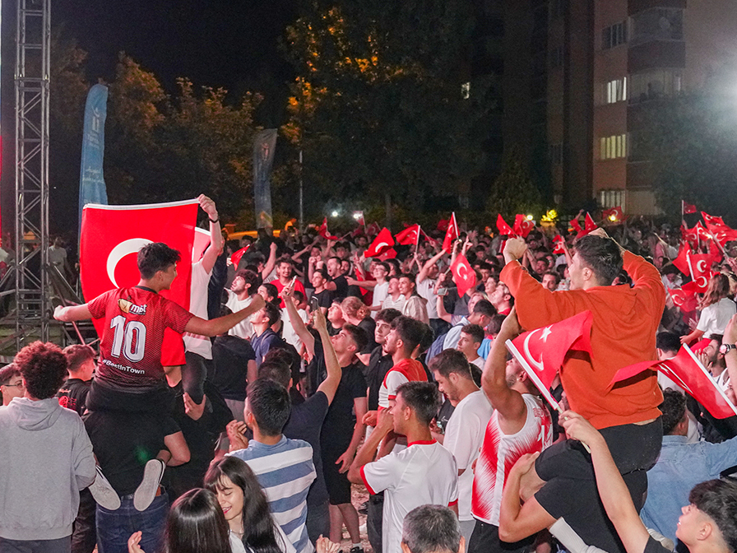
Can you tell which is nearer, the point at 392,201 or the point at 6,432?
the point at 6,432

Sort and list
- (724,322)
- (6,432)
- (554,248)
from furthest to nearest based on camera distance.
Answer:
1. (554,248)
2. (724,322)
3. (6,432)

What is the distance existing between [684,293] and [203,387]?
7080mm

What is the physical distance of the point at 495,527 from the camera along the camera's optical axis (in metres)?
5.68

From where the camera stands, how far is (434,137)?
42270 millimetres

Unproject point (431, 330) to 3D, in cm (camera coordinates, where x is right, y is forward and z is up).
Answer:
(73, 1097, -61)

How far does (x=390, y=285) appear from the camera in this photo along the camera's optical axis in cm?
1249

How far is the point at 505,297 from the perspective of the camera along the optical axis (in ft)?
31.8

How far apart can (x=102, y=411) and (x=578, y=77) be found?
4431 cm

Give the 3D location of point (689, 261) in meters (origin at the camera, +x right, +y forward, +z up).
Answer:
(4.41, 12.91, 0.21)

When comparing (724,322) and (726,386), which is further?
(724,322)

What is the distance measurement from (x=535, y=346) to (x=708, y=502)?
1.03m

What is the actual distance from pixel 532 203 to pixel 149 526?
39106mm

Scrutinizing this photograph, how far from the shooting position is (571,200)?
4799 cm

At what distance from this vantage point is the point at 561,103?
164ft

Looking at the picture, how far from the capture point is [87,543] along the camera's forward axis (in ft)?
23.8

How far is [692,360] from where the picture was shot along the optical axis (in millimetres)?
4648

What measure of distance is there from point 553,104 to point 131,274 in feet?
149

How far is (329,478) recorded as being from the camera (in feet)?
25.4

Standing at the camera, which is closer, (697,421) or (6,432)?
(6,432)

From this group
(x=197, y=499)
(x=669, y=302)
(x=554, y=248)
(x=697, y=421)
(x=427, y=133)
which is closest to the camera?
(x=197, y=499)

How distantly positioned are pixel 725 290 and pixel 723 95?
27.2 metres

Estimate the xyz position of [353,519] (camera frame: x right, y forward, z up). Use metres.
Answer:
(-0.11, 7.99, -2.00)
